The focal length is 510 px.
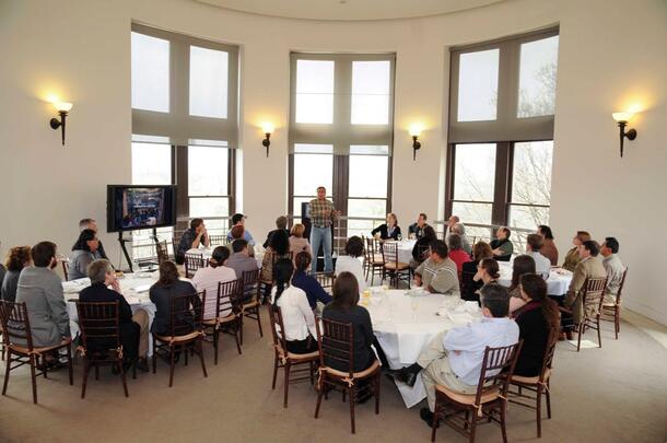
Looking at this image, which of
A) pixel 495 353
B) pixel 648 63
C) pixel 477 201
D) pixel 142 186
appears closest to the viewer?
pixel 495 353

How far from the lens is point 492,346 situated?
143 inches

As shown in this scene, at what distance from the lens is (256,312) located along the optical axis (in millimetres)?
6473

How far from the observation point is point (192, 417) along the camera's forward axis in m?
4.21

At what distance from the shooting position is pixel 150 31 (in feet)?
31.1

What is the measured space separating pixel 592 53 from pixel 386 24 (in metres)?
4.33

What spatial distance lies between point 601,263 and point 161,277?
527 centimetres

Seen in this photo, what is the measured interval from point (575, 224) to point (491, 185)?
2132mm

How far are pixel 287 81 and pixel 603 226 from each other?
6.74 m

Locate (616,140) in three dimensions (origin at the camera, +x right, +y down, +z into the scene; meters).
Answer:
(4.34, -1.24, 7.76)

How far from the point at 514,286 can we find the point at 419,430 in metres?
1.76

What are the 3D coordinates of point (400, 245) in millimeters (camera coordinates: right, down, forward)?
(1137, 407, 8547)

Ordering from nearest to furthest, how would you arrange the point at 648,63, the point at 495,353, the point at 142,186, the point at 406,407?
1. the point at 495,353
2. the point at 406,407
3. the point at 648,63
4. the point at 142,186

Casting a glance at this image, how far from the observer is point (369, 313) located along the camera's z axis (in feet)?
13.8

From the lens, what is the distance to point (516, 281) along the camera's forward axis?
16.1ft

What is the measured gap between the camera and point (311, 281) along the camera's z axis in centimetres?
475

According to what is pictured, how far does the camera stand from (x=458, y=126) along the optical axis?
10.6 meters

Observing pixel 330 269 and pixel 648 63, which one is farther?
pixel 330 269

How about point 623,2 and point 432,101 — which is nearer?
point 623,2

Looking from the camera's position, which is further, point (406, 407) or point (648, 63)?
point (648, 63)

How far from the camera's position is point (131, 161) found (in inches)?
364

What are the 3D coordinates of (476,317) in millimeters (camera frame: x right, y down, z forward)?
(1256, 847, 4449)

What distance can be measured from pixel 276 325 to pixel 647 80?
641 cm
